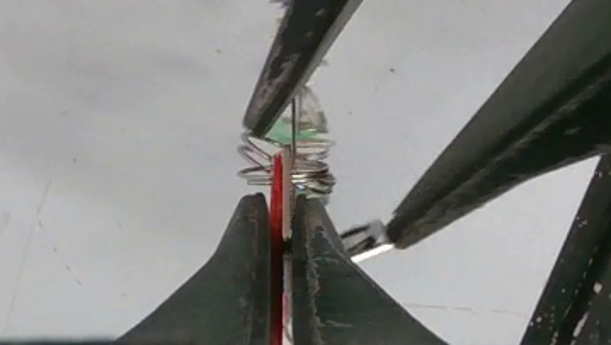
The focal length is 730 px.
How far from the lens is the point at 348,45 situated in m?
0.44

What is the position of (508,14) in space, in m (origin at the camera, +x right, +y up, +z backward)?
(0.120, 0.094, -0.431)

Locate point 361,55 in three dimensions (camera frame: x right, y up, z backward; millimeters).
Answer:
(34, 72, -443)

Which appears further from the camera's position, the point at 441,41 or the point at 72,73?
the point at 72,73

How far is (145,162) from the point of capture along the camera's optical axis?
46.7 centimetres

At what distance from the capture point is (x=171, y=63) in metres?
0.46

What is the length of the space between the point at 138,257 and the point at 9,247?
89mm

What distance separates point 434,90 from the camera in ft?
1.44

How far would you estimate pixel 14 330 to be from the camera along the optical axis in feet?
1.60

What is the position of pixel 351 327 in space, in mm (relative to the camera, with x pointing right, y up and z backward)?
(5, -17, -83)

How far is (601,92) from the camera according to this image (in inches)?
4.32

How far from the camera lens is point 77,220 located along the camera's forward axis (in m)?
0.48

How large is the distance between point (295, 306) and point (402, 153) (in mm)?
360

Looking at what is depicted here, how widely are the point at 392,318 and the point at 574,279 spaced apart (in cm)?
38.8

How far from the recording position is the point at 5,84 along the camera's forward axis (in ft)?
1.56

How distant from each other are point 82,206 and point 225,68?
0.426ft

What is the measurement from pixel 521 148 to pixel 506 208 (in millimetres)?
329

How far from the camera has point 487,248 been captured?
1.461 feet

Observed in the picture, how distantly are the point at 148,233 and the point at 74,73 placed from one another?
0.11m
